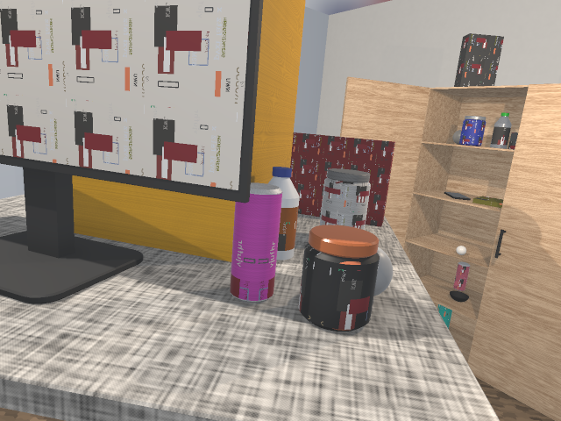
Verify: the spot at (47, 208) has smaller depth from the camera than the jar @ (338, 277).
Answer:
no
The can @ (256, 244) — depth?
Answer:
Estimated at 0.414 m.
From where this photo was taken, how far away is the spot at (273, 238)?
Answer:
Its depth is about 0.423 m.
